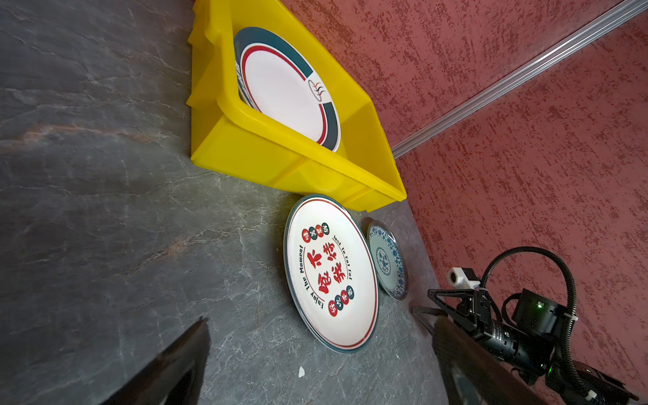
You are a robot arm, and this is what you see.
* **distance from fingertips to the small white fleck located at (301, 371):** 18.2cm
